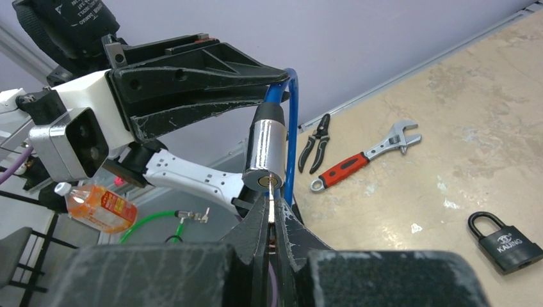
Operator: Let me know the depth of the point at [515, 257]. (Unit: mm)
Robot: 364 mm
Operator: Distance of the point at [399, 226] from the lens? (Unit: mm)
Robot: 479 mm
Operator: I want the one farther from the camera, the point at [381, 70] or the point at [467, 222].
Robot: The point at [381, 70]
Operator: Please identify which of the point at [15, 284] and the point at [470, 25] is nearest the camera.
Robot: The point at [470, 25]
Operator: Estimate depth: the point at [232, 33]. (Unit: mm)
Robot: 585 mm
Operator: How far is the point at [15, 284] located from the point at [515, 257]? (Unit: mm)
Robot: 2416 mm
